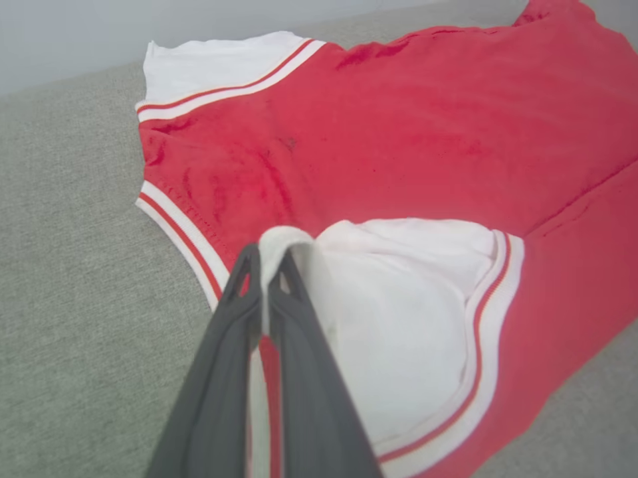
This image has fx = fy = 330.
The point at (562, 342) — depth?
I'd say 17 cm.
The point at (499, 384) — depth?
I'd say 15 cm.
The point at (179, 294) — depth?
I'd say 16 cm.
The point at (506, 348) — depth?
I'd say 16 cm.
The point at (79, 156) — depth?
I'd say 20 cm.
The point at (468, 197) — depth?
I'd say 21 cm.
